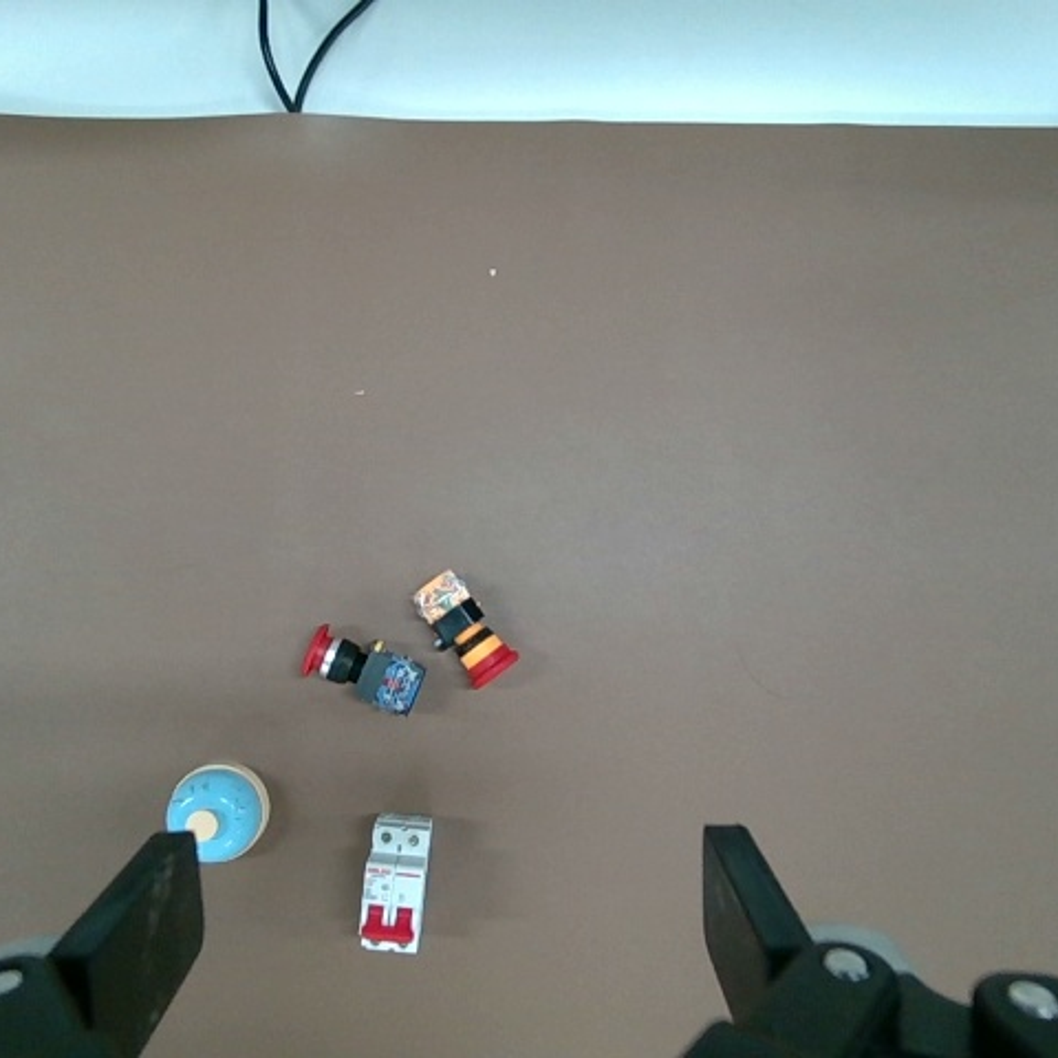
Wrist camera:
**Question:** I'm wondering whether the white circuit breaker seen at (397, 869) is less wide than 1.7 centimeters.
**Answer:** No.

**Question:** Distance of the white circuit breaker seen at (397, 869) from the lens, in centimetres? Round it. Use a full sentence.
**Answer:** The distance from the camera to the white circuit breaker seen at (397, 869) comes out to 52 centimeters.

